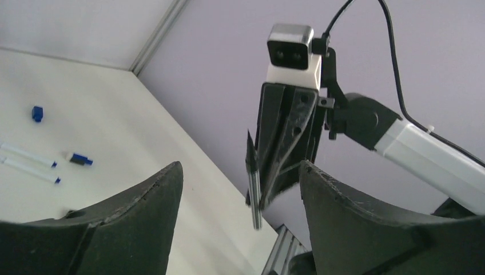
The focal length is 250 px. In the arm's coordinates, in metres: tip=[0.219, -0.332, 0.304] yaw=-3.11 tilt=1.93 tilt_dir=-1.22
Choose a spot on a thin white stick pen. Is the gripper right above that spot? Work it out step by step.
Thin white stick pen: at (14, 163)
Going straight down, the gripper lands: below the picture
Gap right in the picture ~ -0.189 m
Gap up in the picture ~ 0.181 m
Picture right, in the arm's axes = (cos(yaw), sin(yaw)) = (cos(-3.11), sin(-3.11)) = (-1.000, -0.032)
Picture up, in the arm's axes = (-sin(yaw), cos(yaw)) = (0.032, -1.000)
Move = gap right * picture right + gap up * picture up = -0.189 * (-1.000, -0.032) + 0.181 * (0.032, -1.000) = (0.195, -0.175) m
New position = tip + move = (0.219, -0.332) + (0.195, -0.175) = (0.414, -0.507) m
Length of the move = sqrt(0.195**2 + (-0.175)**2) = 0.262 m
Lined up (within 0.02 m)? 0.262 >= 0.02, so no
